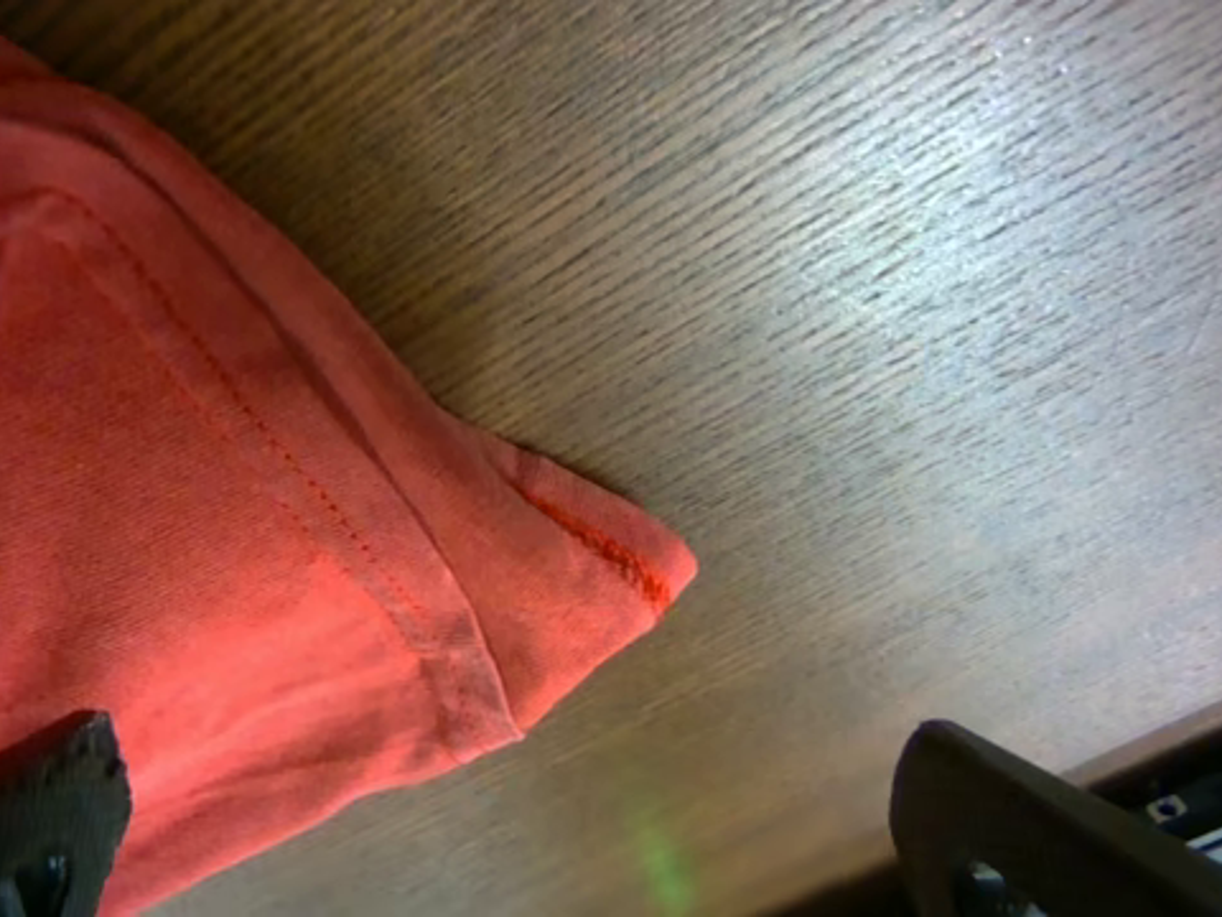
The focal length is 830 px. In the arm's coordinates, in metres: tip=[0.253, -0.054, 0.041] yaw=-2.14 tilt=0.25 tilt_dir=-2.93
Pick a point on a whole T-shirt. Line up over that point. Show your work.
Whole T-shirt: pixel (95, 485)
Going straight down, the gripper lands at: (458, 509)
Gap right in the image ≈ -0.054 m
Gap up in the image ≈ 0.010 m
Image right, in the arm's axes = (cos(yaw), sin(yaw)) = (cos(-2.14), sin(-2.14)) = (-0.539, -0.842)
Image up, in the arm's axes = (-sin(yaw), cos(yaw)) = (0.842, -0.539)
Move = gap right × image right + gap up × image up = -0.054 × (-0.539, -0.842) + 0.010 × (0.842, -0.539) = (0.038, 0.040) m
Target = tip + move = (0.253, -0.054) + (0.038, 0.040) = (0.291, -0.014) m
Length of the move = √(0.038² + 0.040²) = 0.055 m
Already lined up (within 0.02 m)? 0.055 ≥ 0.02, so no
